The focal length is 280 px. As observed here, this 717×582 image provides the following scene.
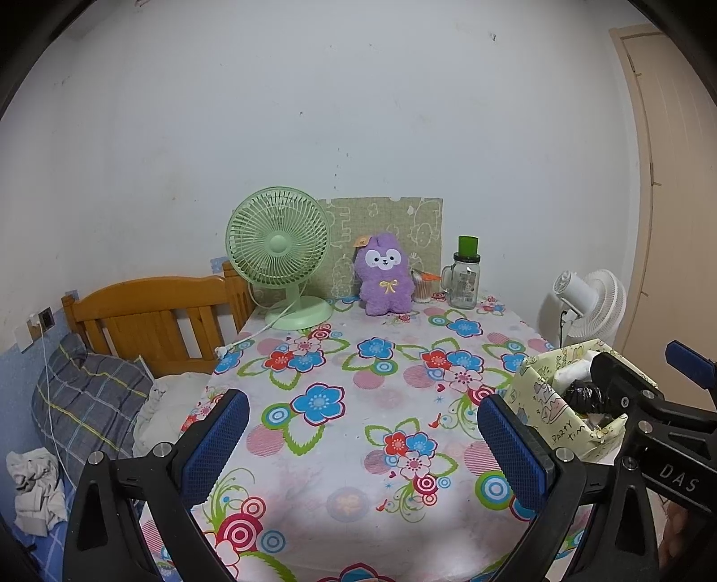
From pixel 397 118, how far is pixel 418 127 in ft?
0.213

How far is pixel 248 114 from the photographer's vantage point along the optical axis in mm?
564

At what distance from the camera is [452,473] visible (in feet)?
0.901

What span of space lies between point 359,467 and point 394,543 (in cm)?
11.0

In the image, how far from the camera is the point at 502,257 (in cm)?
79.7

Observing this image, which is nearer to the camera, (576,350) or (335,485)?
(335,485)

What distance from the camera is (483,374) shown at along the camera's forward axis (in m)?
0.443

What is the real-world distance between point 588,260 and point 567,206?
10.23 inches

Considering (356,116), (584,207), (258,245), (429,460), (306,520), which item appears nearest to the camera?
(306,520)

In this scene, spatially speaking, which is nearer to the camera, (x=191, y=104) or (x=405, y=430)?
(x=405, y=430)

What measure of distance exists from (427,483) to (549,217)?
0.910 m

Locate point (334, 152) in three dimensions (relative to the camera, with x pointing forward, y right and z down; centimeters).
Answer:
(64.2, -7.1, -42.6)

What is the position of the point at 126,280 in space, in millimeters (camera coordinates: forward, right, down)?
(700, -825, -112)

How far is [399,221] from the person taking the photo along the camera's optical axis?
0.737m

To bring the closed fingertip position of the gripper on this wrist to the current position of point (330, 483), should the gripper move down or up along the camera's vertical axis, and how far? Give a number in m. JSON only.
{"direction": "down", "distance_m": 0.163}

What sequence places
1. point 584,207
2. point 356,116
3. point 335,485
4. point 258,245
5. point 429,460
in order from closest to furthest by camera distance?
point 335,485 < point 429,460 < point 258,245 < point 356,116 < point 584,207

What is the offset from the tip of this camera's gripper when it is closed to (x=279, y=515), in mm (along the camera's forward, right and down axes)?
(99, -88, 185)

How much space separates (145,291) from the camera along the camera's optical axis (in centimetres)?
69.2

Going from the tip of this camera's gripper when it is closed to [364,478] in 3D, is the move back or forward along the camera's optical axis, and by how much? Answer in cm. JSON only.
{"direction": "forward", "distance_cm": 14.9}

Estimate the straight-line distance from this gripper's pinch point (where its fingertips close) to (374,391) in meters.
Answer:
0.311

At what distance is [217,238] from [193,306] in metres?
0.225

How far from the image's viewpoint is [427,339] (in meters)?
0.569

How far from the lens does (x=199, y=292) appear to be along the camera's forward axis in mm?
717

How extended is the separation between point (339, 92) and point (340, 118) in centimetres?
8.5

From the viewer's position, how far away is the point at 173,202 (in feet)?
2.077

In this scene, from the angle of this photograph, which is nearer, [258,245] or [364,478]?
[364,478]

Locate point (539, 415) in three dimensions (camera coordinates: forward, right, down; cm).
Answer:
(26.5, 21.4, 12.4)
